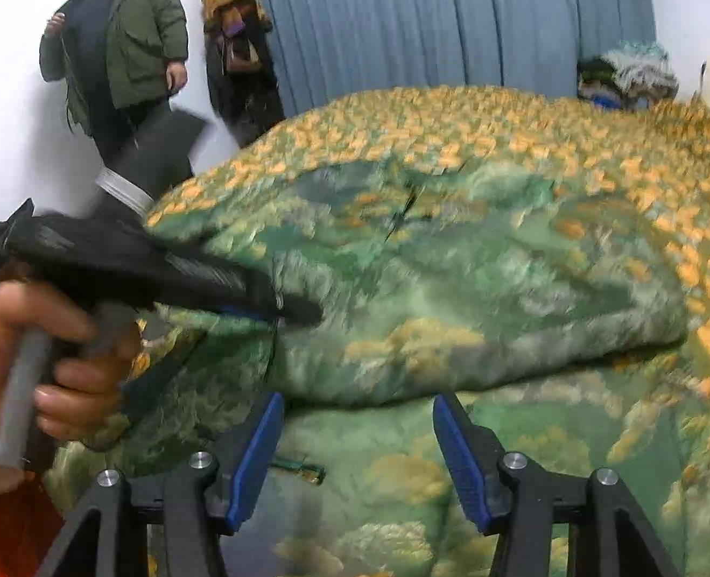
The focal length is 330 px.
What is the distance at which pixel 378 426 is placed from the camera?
0.508ft

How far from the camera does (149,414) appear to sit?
0.168 m

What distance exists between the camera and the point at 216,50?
1692mm

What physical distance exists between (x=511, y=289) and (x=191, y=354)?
21.8 cm

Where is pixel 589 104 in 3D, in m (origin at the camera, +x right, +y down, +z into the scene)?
(1.161, -0.941, 1.145)

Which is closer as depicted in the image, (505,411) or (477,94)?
(505,411)

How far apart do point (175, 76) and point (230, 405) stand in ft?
4.677

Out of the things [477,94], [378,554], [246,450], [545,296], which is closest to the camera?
[246,450]

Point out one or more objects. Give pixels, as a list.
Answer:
- olive-green jacket (136, 37)
- blue-grey curtain (443, 11)

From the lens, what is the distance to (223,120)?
6.807 feet

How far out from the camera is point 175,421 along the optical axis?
164mm

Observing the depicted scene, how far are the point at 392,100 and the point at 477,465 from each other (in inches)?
56.06

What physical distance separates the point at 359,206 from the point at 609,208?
0.282 m

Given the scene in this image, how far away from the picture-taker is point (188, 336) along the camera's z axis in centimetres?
21.9

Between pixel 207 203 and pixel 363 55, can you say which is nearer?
pixel 207 203

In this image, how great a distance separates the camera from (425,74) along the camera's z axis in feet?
6.331

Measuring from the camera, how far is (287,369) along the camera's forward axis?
0.175 meters

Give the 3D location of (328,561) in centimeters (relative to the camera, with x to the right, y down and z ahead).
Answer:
(-1.1, 11.2, 10.2)
